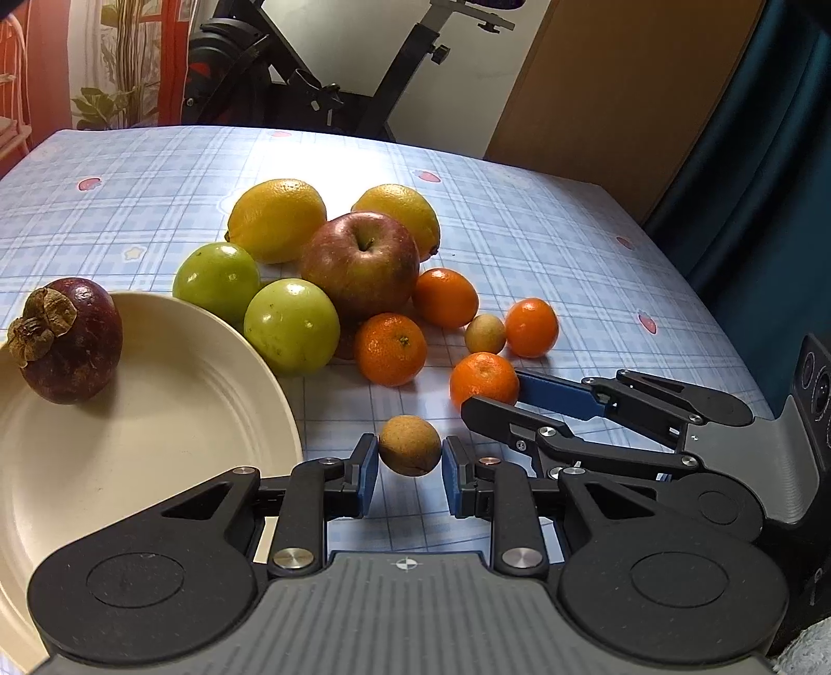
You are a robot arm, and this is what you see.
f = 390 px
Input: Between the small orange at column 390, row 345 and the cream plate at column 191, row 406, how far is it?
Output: 10.1 cm
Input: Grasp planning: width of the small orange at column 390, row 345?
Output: 3.7 cm
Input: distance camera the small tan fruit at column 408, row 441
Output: 14.5 cm
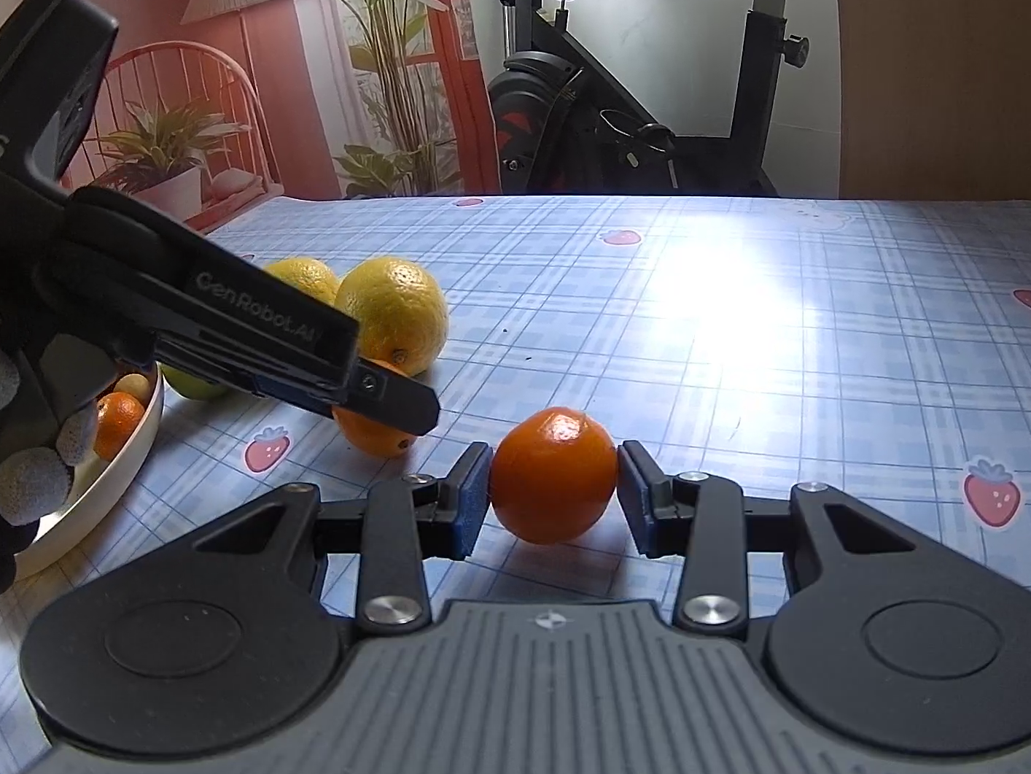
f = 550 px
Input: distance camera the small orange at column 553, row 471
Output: 13.1 cm
